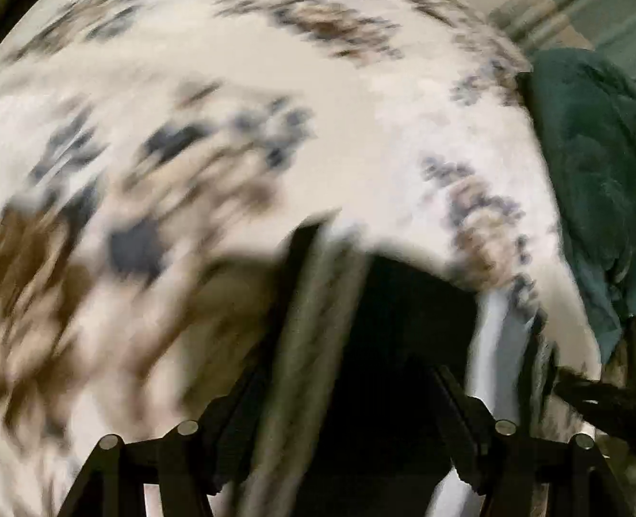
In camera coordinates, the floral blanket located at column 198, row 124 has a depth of 18.9 centimetres.
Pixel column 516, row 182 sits 34.8 centimetres from the camera.
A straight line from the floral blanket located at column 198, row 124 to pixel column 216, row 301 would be 12.9 centimetres long.
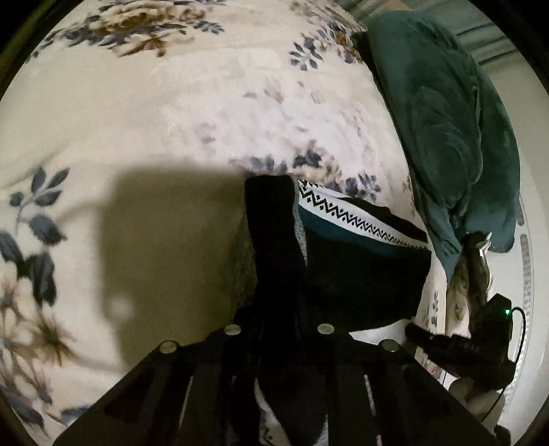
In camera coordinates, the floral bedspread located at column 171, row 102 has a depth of 12.0 centimetres.
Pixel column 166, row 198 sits 11.4 centimetres from the camera.
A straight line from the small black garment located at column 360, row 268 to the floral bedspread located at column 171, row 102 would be 20.1 centimetres long.
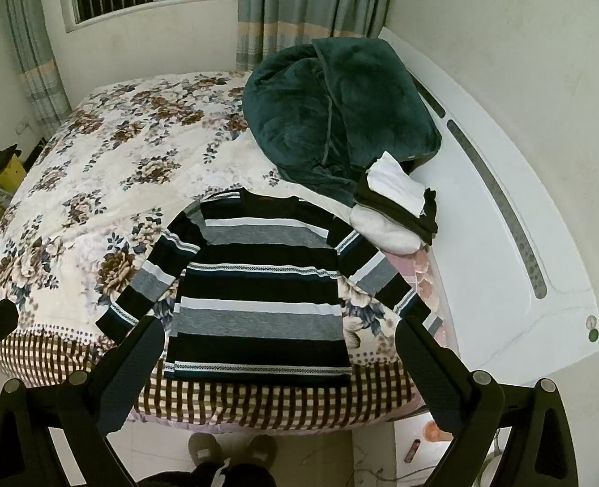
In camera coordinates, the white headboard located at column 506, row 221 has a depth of 67.3 centimetres.
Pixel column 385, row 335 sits 78.0 centimetres from the camera.
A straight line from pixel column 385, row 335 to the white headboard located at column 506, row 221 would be 51.2 centimetres long.
